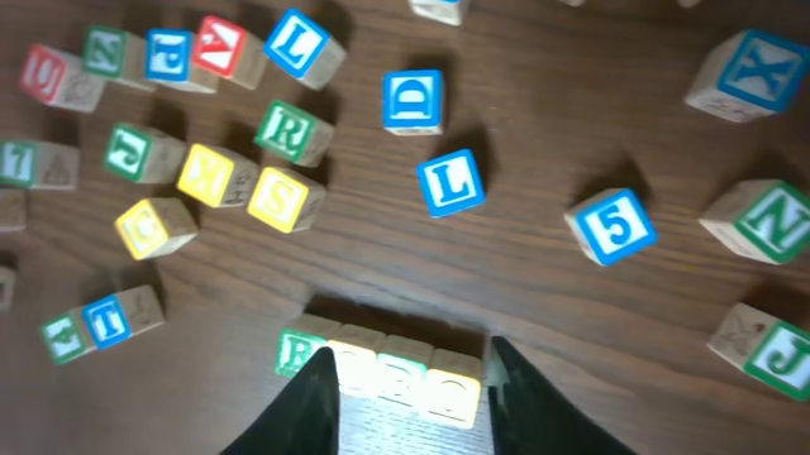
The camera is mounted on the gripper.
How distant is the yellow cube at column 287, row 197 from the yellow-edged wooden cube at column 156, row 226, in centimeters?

9.3 cm

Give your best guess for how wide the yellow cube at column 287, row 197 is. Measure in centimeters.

4.0 cm

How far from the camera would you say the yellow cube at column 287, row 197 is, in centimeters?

23.8 cm

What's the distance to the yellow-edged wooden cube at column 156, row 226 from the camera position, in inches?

10.1 in

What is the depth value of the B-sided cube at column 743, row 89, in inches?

7.4 in

